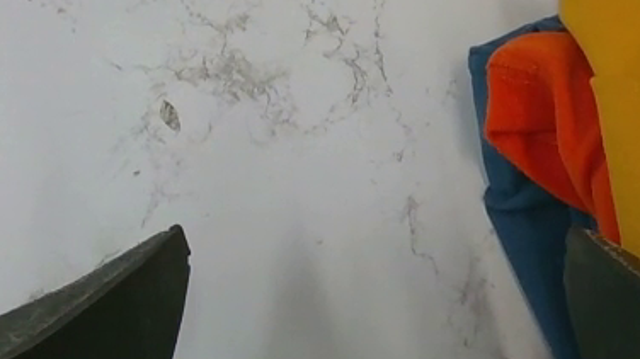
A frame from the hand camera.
(1) Is the red cloth located at [542, 109] positioned to the left or right of the gripper in this frame? Reply in plain English.
Solution: From what I can see, right.
(2) How far should I advance the hand so its fingertips are level with the red cloth located at [542, 109], in inches? Reply in plain English.
Solution: About 2.6 inches, forward only.
